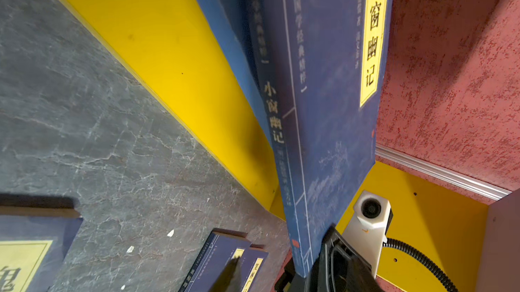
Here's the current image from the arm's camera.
| the navy book near (325, 73) left or right of hand | right |
| remaining TCP advance to the navy book near (325, 73) (inches) | 2.2 |
| Wrist image vertical direction from the gripper axis for the navy book near (325, 73) | up |
